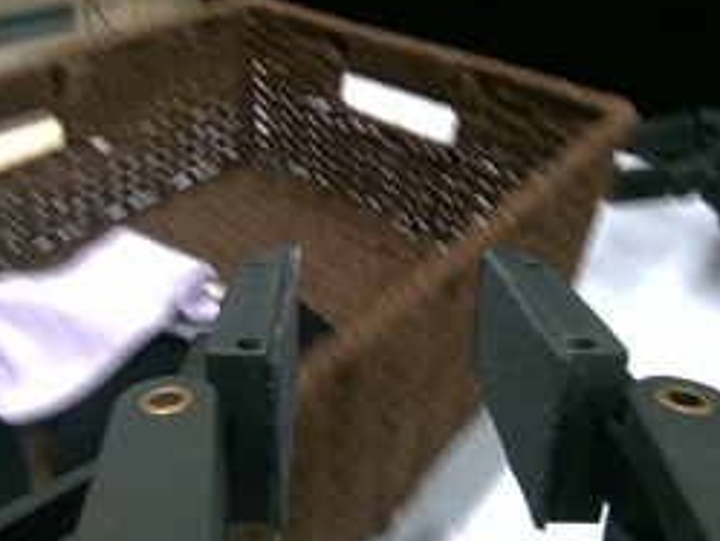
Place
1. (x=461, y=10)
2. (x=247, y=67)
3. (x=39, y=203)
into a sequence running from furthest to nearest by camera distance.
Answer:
(x=461, y=10) > (x=247, y=67) > (x=39, y=203)

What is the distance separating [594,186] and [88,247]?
11.09 inches

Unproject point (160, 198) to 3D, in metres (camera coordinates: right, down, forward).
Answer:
(-0.134, -0.049, 0.412)

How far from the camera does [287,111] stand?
43.2 cm

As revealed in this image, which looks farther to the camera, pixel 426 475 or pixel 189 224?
pixel 189 224

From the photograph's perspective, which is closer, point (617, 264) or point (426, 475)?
point (426, 475)

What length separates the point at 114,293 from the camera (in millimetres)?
260

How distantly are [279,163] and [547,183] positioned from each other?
265 millimetres

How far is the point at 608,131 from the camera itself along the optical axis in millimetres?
277

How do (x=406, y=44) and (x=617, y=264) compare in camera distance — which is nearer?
(x=406, y=44)

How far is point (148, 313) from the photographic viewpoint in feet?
0.815

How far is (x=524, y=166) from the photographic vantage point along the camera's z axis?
340 mm

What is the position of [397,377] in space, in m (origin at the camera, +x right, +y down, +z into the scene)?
(0.011, 0.033, 0.197)

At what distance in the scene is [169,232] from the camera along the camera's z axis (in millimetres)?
388

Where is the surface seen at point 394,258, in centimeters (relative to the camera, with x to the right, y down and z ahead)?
(2.0, -0.7, 38.2)

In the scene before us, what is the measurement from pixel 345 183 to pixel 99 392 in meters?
0.221

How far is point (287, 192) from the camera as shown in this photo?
0.435 meters

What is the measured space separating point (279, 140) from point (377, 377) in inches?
11.86

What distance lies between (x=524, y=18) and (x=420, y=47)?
42.83 inches

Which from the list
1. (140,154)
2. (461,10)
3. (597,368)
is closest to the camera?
(597,368)

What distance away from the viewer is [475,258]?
0.203 metres

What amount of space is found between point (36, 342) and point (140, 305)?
5.1 centimetres

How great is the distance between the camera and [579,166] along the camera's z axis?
0.255 metres
